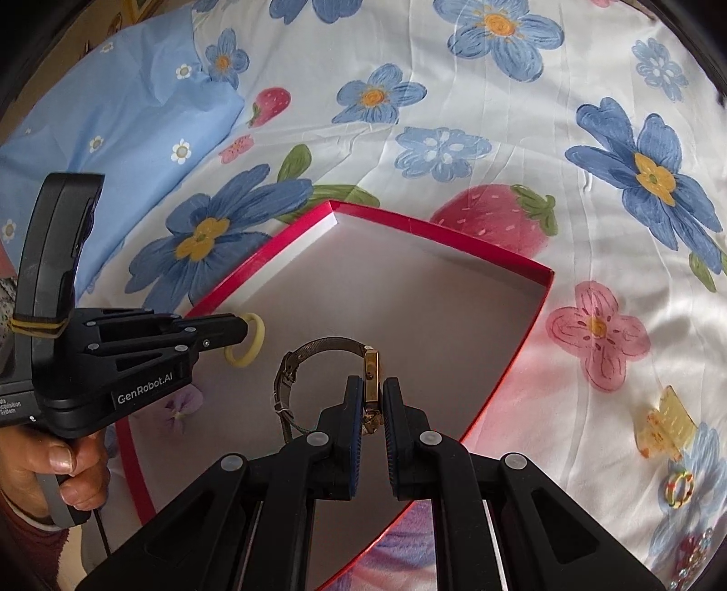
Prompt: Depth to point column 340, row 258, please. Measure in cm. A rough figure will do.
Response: Approx. 23 cm

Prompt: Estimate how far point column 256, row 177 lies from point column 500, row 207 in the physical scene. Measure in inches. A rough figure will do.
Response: Approx. 13 in

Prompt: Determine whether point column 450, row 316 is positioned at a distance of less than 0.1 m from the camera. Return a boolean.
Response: False

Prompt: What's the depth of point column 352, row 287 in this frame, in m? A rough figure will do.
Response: Approx. 0.21 m

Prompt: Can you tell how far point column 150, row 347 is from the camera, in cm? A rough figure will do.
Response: Approx. 11 cm

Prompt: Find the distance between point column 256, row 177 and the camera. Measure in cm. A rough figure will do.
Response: Approx. 34 cm

